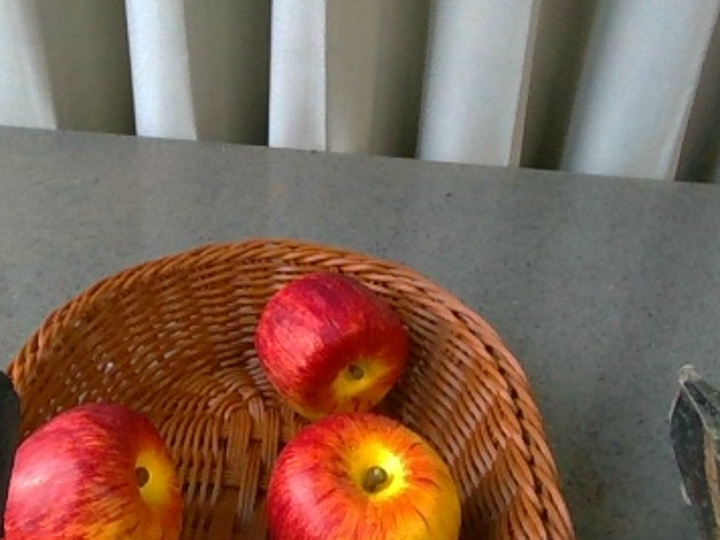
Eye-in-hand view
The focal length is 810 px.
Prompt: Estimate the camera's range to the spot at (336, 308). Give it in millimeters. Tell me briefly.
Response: Roughly 371mm.

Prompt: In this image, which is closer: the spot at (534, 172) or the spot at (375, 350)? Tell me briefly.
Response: Looks like the spot at (375, 350).

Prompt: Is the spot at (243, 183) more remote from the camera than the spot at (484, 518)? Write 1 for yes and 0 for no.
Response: 1

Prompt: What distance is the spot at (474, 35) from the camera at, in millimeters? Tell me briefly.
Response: Around 636mm.

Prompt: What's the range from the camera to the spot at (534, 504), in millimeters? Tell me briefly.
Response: 306mm, roughly.

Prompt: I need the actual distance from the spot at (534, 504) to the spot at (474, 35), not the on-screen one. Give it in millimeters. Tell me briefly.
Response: I'd say 426mm.

